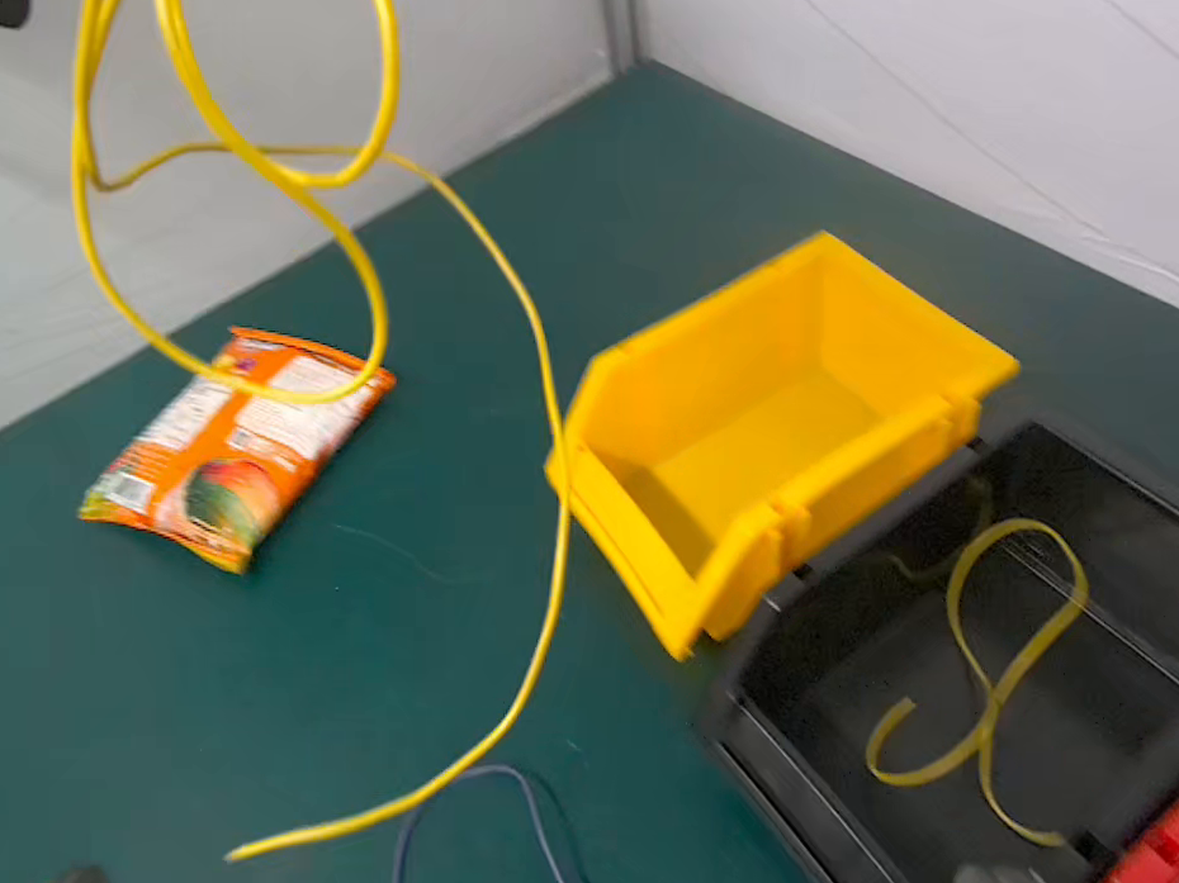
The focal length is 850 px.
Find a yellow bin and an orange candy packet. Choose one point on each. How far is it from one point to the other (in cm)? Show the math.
Yellow bin: pixel (753, 419), depth ≈ 46.3 cm
Orange candy packet: pixel (221, 463), depth ≈ 50.8 cm
Offset in the image plane ≈ 30.5 cm
Depth offset = 50.8 − 46.3 = 4.5 cm
Straight-line distance = √(offset in the image plane² + depth offset²) = √(30.5² + 4.5²) = 30.8 cm
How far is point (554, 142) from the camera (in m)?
0.750
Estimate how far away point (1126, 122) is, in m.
0.490
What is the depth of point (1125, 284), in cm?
50.8
